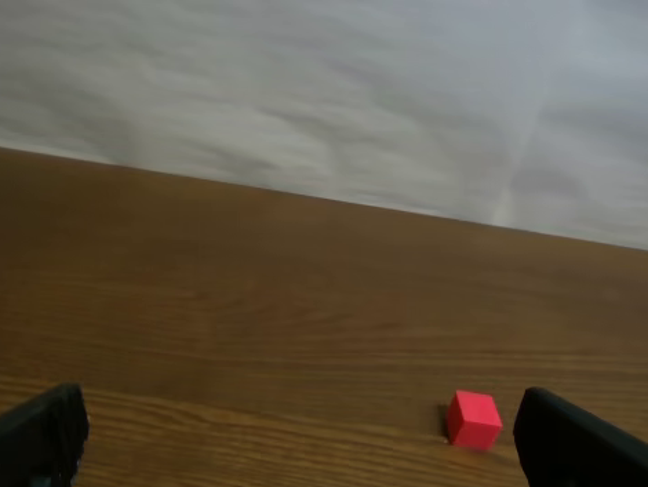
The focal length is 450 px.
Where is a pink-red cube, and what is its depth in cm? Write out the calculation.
Location: (474, 417)
Edge pixels: (445, 415), (502, 426)
Apparent span = sqrt((502 - 445)^2 + (426 - 415)^2) = 58 px
Physical span ≈ 3.8 cm
Depth = focal length * physical span / apparent span = 450 * 3.8 / 58 = 29.5 cm
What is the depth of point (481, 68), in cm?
54.8
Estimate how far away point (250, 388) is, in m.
0.325
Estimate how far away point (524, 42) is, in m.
0.530
